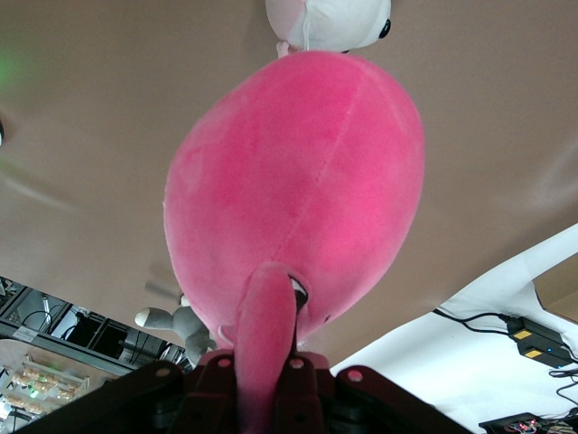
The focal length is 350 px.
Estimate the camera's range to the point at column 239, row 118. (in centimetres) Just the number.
15.0
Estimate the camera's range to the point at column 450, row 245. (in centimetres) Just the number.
62.9
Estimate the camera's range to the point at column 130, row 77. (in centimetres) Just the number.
50.1
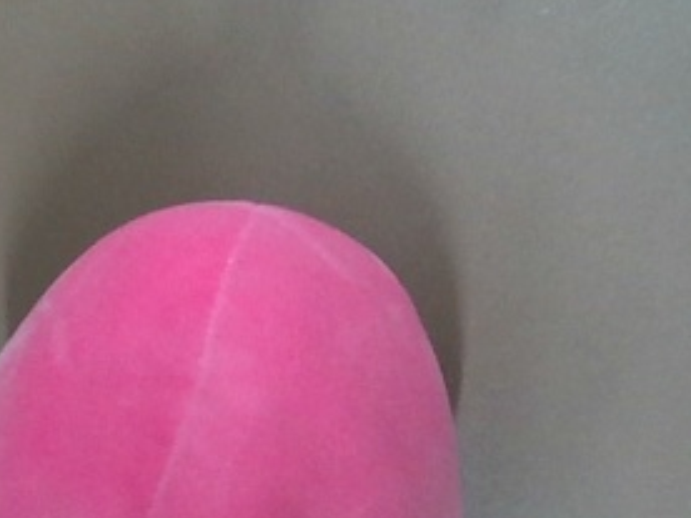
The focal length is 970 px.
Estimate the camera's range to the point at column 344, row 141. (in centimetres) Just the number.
27.2
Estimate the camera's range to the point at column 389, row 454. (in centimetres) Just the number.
21.0
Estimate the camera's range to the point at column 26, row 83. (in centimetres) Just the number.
28.4
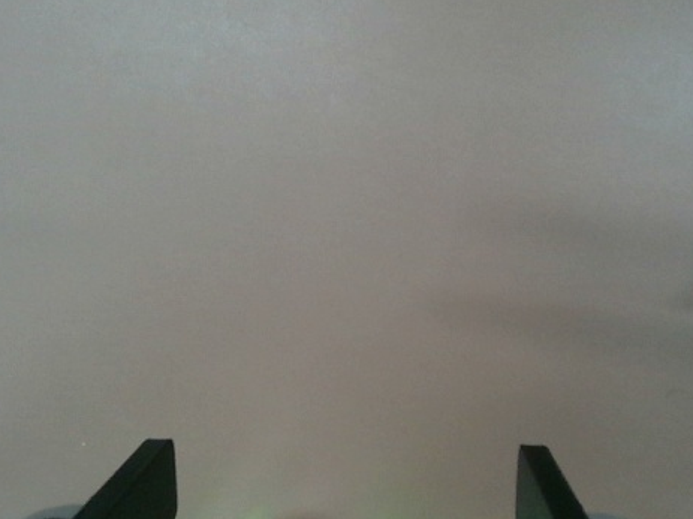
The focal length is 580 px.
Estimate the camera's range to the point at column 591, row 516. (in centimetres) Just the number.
63.5
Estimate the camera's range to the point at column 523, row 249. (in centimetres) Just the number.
56.6
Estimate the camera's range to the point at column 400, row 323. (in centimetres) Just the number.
60.3
